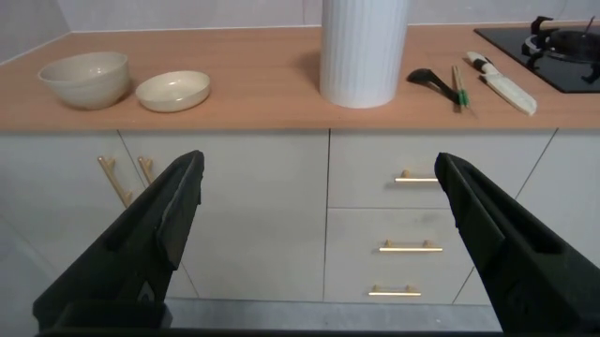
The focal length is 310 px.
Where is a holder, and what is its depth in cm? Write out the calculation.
Position in the image: (364, 51)
Endpoints: (320, 52), (401, 55)
Span in the image = √((401 − 320)² + (55 − 52)²) = 81 px
Physical span ≈ 12.0 cm
Distance = focal length × physical span / span in the image = 310 × 12.0 / 81 = 45.9 cm
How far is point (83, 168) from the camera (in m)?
0.563
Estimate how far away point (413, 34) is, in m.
0.813
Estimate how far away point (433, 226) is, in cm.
64.7
